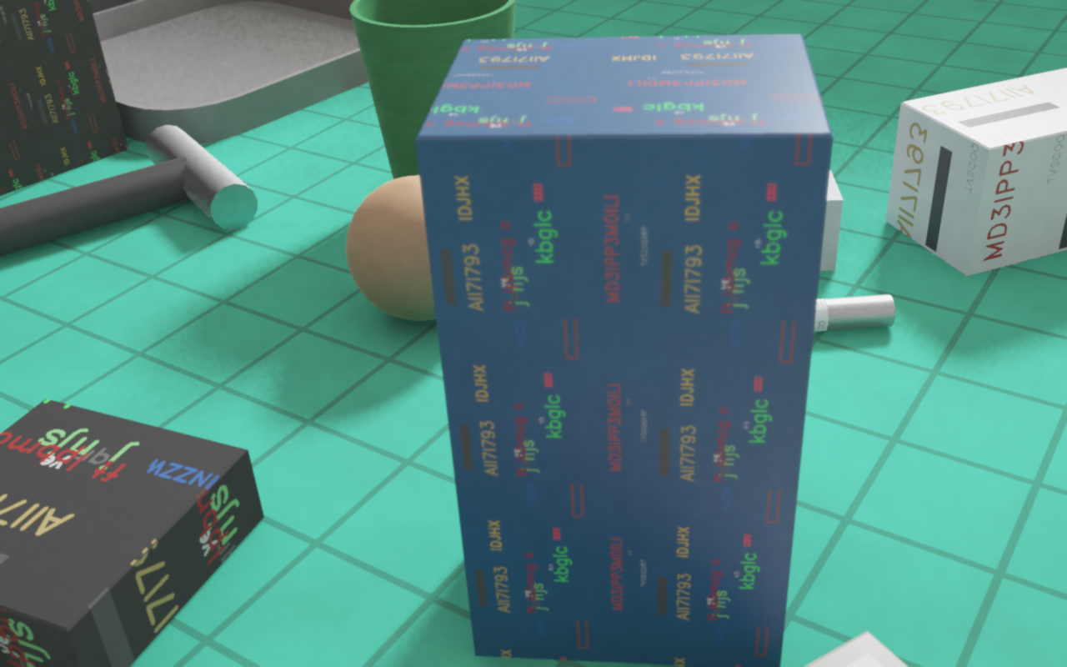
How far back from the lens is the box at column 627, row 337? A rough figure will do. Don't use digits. Two hundred eighty-three millimetres
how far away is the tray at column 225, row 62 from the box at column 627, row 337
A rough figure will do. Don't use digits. Six hundred fifty-seven millimetres
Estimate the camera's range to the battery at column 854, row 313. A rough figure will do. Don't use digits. Four hundred ninety-three millimetres
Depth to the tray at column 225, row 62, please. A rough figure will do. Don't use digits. Eight hundred fifty-one millimetres
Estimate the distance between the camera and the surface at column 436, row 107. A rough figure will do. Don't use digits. Two hundred seventy-four millimetres
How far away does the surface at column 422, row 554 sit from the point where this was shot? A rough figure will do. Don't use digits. Three hundred ninety-five millimetres
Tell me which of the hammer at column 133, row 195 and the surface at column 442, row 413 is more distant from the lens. The hammer at column 133, row 195
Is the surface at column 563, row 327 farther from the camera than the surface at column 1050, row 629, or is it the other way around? The surface at column 1050, row 629
